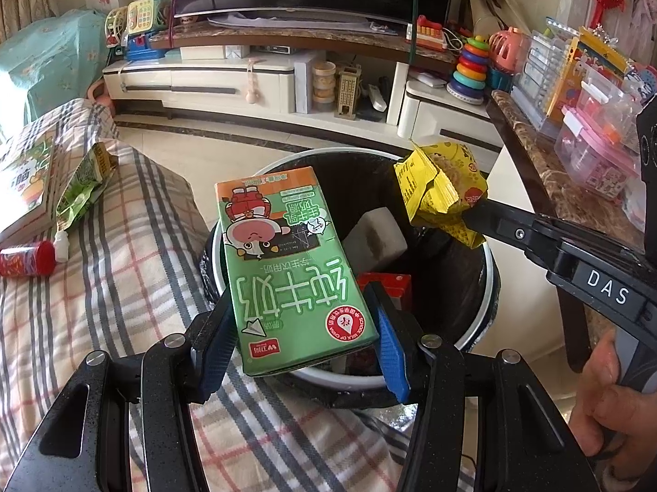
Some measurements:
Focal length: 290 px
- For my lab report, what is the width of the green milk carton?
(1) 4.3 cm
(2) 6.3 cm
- 1
